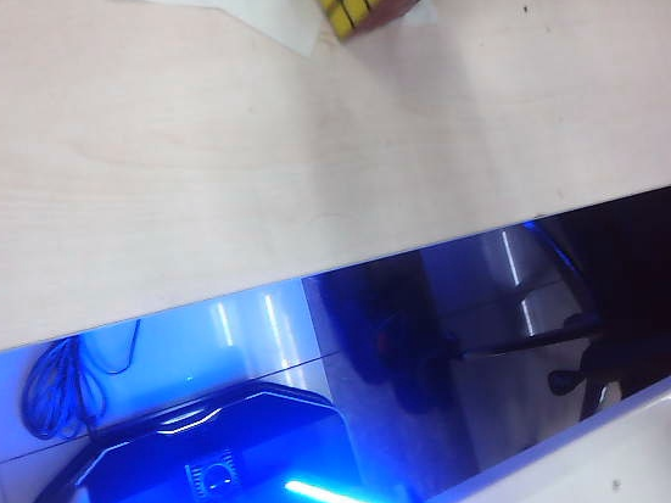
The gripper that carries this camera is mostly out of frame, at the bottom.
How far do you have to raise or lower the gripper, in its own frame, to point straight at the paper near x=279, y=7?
2.2 in up.
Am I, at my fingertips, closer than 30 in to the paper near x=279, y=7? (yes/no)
Yes.
